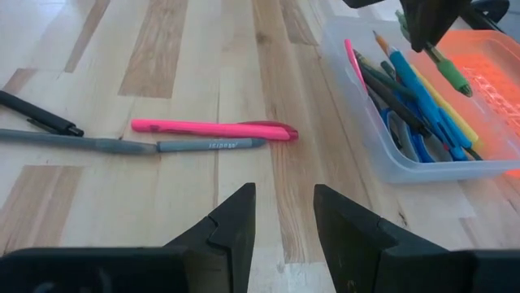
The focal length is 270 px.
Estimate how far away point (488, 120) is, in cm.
25.5
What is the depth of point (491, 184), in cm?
24.7
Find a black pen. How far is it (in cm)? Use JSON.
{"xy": [44, 119], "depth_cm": 19.7}
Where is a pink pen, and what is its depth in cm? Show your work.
Position in the image: (270, 130)
Edge pixels: (131, 122), (297, 132)
Span in pixels = √((297 - 131)² + (132 - 122)²) = 166 px
Physical span ≈ 13.9 cm
Distance from the camera = focal length · physical span / span in pixels = 270 · 13.9 / 166 = 22.6 cm
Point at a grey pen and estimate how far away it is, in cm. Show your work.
Position in the image: (201, 145)
Edge pixels: (157, 146), (265, 142)
Span in pixels = √((265 - 157)² + (146 - 142)²) = 108 px
Physical span ≈ 8.6 cm
Distance from the camera = focal length · physical span / span in pixels = 270 · 8.6 / 108 = 21.5 cm
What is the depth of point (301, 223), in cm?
19.1
